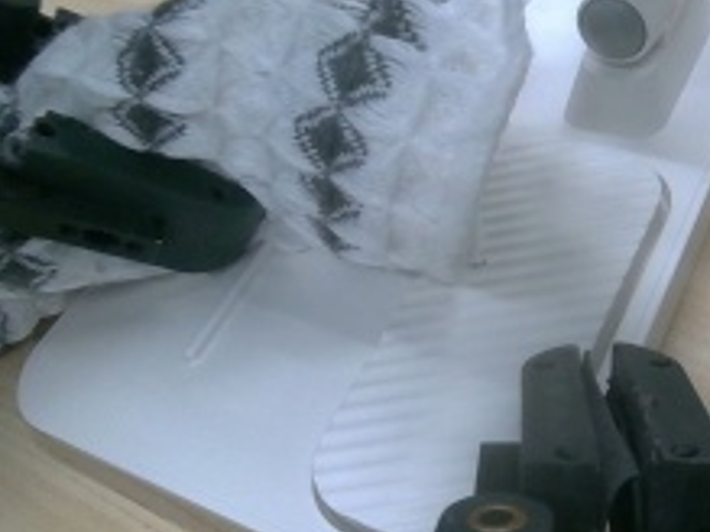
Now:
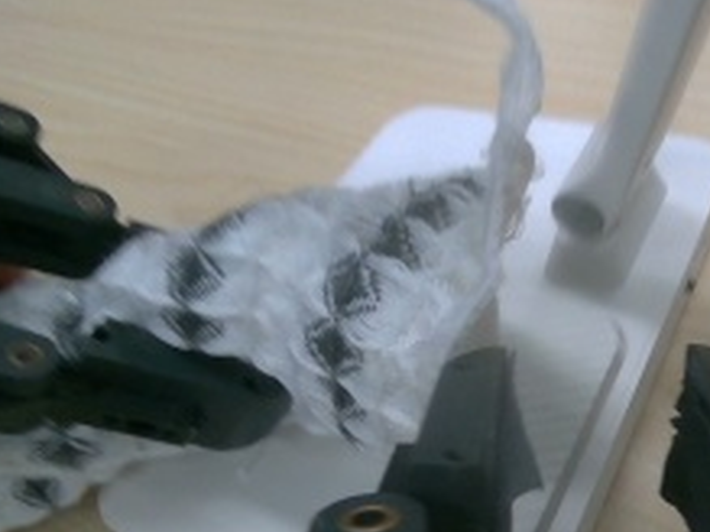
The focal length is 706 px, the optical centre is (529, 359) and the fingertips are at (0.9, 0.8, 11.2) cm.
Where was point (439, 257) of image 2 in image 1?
[445, 36]
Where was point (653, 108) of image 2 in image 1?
out of view
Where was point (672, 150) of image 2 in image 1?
out of view
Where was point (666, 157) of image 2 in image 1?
out of view
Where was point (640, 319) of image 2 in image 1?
[685, 169]
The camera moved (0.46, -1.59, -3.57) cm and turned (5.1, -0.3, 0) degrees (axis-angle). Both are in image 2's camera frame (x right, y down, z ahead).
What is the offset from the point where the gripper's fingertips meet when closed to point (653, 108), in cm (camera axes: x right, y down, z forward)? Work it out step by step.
Match in image 1: out of view, so can't triangulate
Estimated depth ≈ 14.1 cm
Right of the camera = (x - centre x) · depth / focal length = (653 - 529) · 14.1 / 706 = 2.5 cm
Down from the camera = (y - centre y) · depth / focal length = (108 - 359) · 14.1 / 706 = -5.0 cm
From the fingertips = (right, down, depth) - fingertips = (2.5, -5.0, 14.1) - (0.9, 0.8, 11.2) = (1.6, -5.8, 2.9) cm
Between the fingers? no
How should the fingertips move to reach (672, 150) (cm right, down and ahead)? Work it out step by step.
Match in image 1: out of view, so can't triangulate
Estimated depth ≈ 21.2 cm
Right of the camera = (x - centre x) · depth / focal length = (672 - 529) · 21.2 / 706 = 4.3 cm
Down from the camera = (y - centre y) · depth / focal length = (150 - 359) · 21.2 / 706 = -6.3 cm
From the fingertips = (right, down, depth) - fingertips = (4.3, -6.3, 21.2) - (0.9, 0.8, 11.2) = (3.4, -7.1, 10.0) cm
Between the fingers? no
